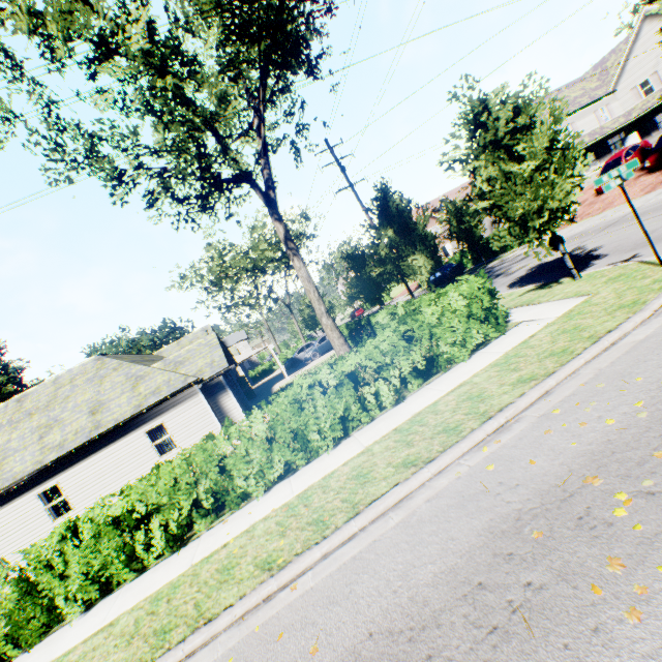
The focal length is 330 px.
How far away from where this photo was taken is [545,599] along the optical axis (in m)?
2.72

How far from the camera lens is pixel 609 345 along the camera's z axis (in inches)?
230

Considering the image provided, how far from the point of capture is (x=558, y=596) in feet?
8.84

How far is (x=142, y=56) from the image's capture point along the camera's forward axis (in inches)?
391

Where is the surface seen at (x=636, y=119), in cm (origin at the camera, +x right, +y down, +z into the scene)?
(3079, -2131, 3334)

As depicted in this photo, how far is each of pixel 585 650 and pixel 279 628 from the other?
3160mm

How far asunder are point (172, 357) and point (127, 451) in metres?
5.13

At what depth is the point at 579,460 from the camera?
3.86 meters

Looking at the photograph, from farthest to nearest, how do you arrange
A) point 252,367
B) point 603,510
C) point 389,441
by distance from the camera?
point 252,367 → point 389,441 → point 603,510

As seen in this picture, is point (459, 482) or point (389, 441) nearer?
point (459, 482)

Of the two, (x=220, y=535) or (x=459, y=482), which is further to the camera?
(x=220, y=535)

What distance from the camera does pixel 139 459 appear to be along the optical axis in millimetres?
15570

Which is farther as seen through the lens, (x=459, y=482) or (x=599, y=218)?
(x=599, y=218)

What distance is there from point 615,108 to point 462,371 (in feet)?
143

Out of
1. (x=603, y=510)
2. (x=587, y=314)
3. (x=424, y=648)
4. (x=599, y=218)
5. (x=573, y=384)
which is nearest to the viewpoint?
(x=424, y=648)

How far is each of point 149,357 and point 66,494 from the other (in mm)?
11617

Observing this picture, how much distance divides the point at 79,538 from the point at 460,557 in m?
8.22

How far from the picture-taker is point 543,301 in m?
9.91

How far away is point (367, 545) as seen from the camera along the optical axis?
14.5 feet

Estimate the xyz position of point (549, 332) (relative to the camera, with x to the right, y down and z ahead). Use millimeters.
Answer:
(4962, 35, 7508)

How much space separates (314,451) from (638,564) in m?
6.05

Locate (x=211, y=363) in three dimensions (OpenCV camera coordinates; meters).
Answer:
(-6.16, 1.68, 17.08)

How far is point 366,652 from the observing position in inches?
122
